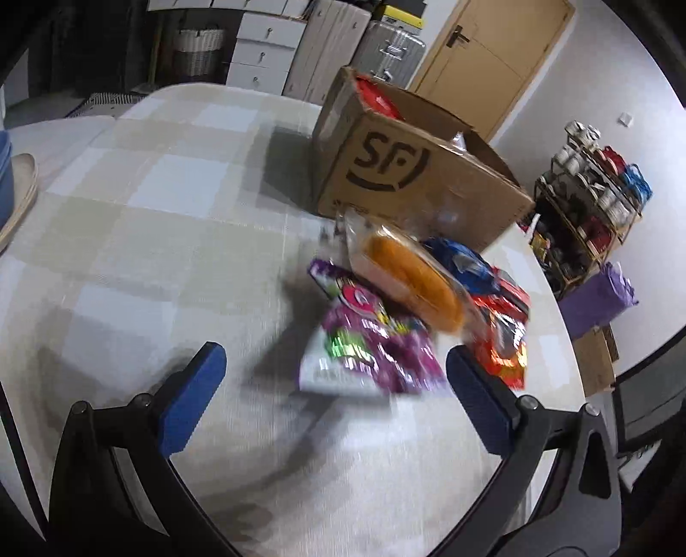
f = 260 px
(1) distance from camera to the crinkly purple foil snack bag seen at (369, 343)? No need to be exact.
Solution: roughly 14 cm
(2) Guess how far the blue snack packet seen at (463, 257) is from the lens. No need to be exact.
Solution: roughly 23 cm
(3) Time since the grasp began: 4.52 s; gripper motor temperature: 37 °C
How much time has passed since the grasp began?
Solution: 4.52 s
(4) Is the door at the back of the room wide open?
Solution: No, the door at the back is shut.
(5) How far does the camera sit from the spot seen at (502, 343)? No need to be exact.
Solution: roughly 20 cm
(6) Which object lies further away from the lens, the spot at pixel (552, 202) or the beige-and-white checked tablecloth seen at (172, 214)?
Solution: the spot at pixel (552, 202)
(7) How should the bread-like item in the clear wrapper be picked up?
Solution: Grip it lightly around the middle so the soft-looking contents don't get squashed.
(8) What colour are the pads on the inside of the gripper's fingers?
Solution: Dark blue
